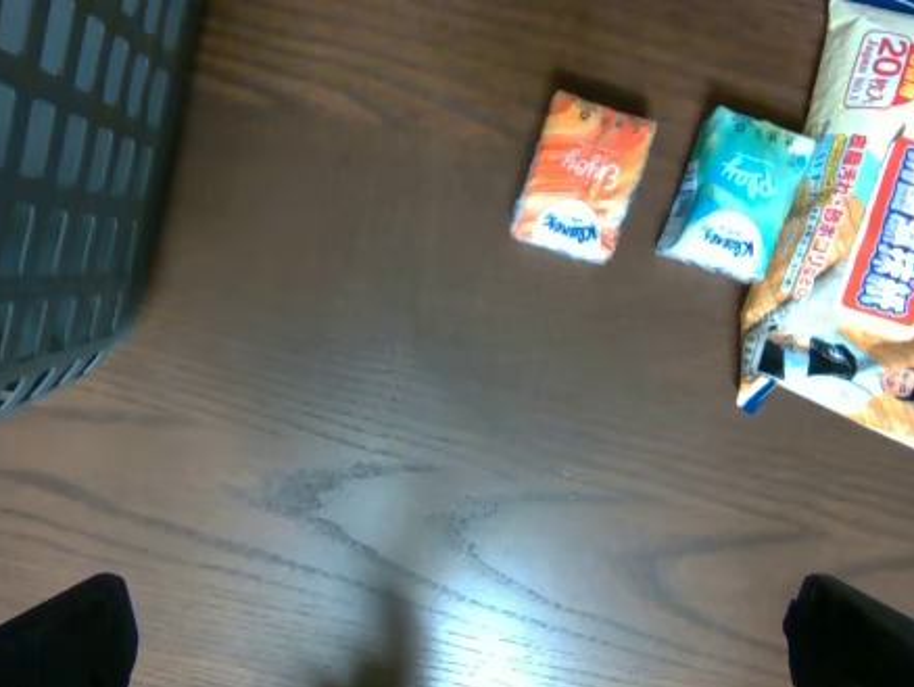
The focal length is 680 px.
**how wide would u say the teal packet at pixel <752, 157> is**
5.1 cm

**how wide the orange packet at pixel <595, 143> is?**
5.1 cm

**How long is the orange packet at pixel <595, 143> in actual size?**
7.2 cm

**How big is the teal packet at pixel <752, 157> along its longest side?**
7.4 cm

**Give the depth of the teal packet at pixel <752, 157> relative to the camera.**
32.5 cm

